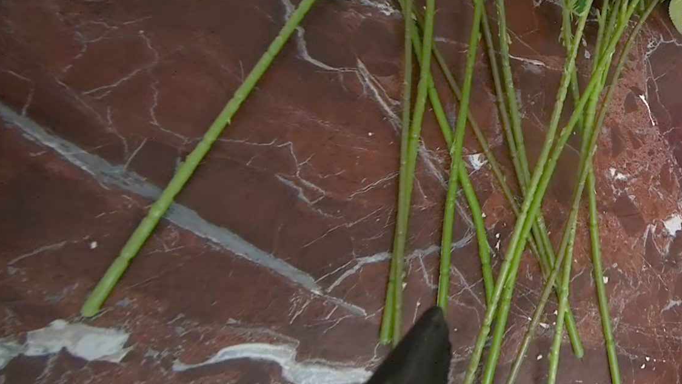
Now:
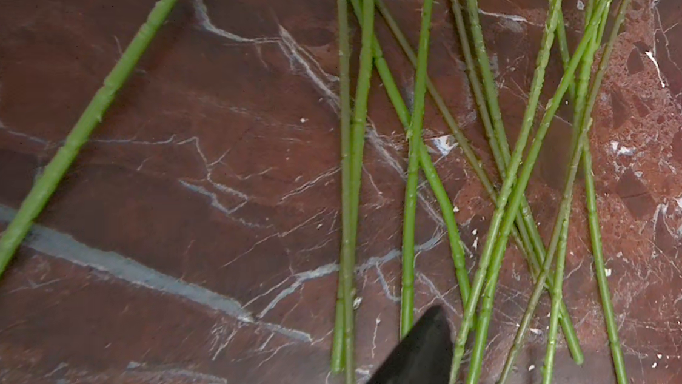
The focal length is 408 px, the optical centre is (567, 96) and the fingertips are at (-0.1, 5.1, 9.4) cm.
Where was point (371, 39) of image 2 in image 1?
[427, 73]
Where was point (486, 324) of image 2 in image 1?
[506, 313]
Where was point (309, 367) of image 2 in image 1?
[362, 337]
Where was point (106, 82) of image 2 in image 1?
[236, 95]
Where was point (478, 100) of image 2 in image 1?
[505, 126]
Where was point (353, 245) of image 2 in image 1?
[404, 238]
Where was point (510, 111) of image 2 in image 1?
[529, 137]
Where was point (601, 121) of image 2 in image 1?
[602, 150]
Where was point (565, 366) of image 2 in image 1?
[567, 358]
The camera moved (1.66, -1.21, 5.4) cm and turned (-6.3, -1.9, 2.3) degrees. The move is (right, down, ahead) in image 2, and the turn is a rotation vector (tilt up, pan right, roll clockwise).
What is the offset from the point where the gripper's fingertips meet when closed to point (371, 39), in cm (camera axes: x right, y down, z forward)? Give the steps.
In image 1: (427, 73)
Lens distortion: small
Without the rotation = (427, 73) rotated by (6.3, 1.9, -2.3) degrees = (439, 33)
Parallax in x = 439 - 371 = 68 px
Pixels from centre = 439 - 567 = -128 px
Depth = (focal length * move right - pixels from centre * move ahead) / parallax = (408 * 1.66 - (-128) * 5.4) / 68 = (677.28 - (-691.2)) / 68 = 1368.48 / 68 = 20.1 cm
Right of the camera ~ -9.6 cm
Down from the camera ~ -2.6 cm
From the fingertips = (right, down, depth) - fingertips = (-9.6, -2.6, 20.1) - (-0.1, 5.1, 9.4) = (-9.5, -7.7, 10.7) cm
Between the fingers? no
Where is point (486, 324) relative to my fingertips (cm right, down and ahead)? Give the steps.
In image 1: (506, 313)
Lens distortion: small
Without the rotation = (506, 313) rotated by (6.3, 1.9, -2.3) degrees = (530, 260)
Parallax in y = 260 - 324 = -64 px
Pixels from centre = 260 - 96 = 164 px
Depth = (focal length * move down - pixels from centre * move ahead) / parallax = (408 * (-1.21) - 164 * 5.4) / (-64) = (-493.68 - 885.6) / (-64) = -1379.28 / (-64) = 21.6 cm
Right of the camera ~ -4.3 cm
Down from the camera ~ 11.3 cm
From the fingertips = (right, down, depth) - fingertips = (-4.3, 11.3, 21.6) - (-0.1, 5.1, 9.4) = (-4.2, 6.2, 12.2) cm
Between the fingers? no
